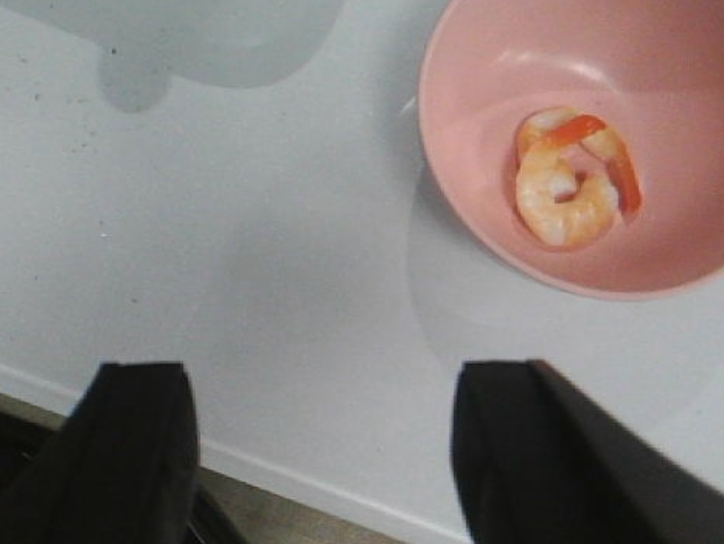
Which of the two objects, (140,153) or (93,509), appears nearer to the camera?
(93,509)

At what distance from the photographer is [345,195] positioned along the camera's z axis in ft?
1.04

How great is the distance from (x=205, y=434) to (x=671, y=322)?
193 millimetres

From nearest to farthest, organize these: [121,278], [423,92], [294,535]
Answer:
[423,92]
[121,278]
[294,535]

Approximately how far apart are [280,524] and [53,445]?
3.353 feet

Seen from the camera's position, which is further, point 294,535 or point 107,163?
point 294,535

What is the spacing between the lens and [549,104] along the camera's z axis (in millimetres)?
322

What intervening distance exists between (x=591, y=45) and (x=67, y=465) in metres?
0.29

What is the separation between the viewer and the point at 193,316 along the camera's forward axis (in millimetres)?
303

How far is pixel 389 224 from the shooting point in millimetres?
319

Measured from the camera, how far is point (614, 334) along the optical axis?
0.32 meters

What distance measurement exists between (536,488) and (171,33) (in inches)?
11.07

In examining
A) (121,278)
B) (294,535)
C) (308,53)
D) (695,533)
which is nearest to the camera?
(695,533)

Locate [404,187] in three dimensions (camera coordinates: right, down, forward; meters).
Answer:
(0.018, -0.036, 0.322)

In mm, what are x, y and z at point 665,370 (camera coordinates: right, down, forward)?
(121, 39, 323)

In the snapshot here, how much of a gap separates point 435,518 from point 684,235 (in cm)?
14.2

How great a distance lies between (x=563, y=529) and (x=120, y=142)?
268 millimetres

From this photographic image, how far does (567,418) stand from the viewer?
0.10 meters

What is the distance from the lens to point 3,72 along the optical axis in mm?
306

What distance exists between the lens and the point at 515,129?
12.53 inches

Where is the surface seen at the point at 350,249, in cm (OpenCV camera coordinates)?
(-0.5, -0.9, 31.5)

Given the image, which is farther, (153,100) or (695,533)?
(153,100)

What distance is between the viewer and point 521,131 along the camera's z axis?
31.4 cm
